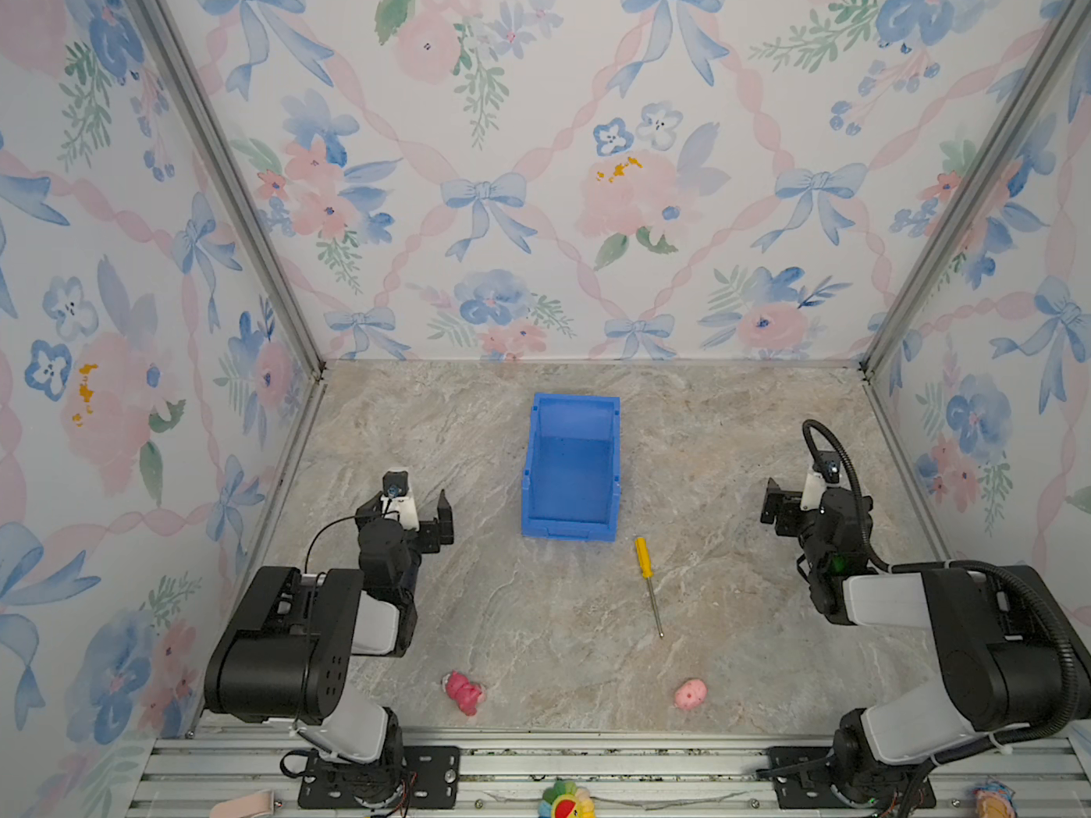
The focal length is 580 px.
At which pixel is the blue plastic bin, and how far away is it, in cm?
(573, 467), 107.2 cm
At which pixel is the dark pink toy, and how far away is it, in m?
(468, 695), 0.790 m
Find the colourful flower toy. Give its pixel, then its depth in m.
(564, 799), 0.728 m
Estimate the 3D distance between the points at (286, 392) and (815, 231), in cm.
104.7
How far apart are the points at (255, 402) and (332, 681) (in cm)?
72.5
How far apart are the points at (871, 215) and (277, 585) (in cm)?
104.9
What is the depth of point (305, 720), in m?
0.457
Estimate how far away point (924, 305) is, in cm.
109.4
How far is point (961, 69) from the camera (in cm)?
82.1
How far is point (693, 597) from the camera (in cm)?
91.6
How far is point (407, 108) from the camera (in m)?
0.873
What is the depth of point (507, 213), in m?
1.003
